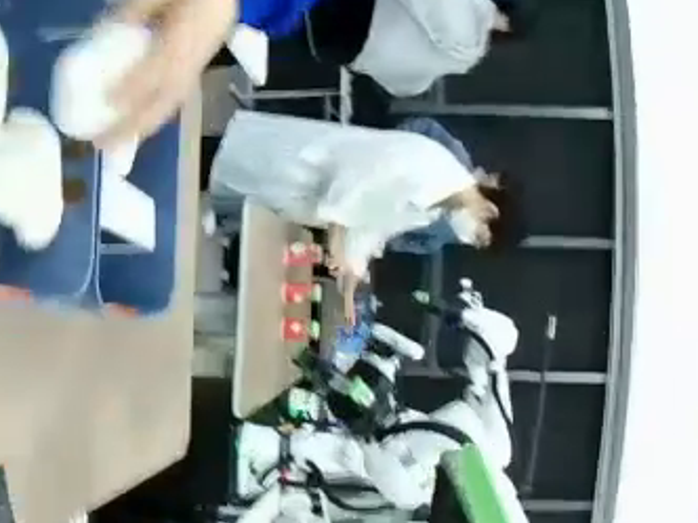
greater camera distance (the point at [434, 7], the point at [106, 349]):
The point at [434, 7]
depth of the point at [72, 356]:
0.72m
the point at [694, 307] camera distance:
4.14m
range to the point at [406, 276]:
4.32m
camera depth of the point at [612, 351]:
4.31m
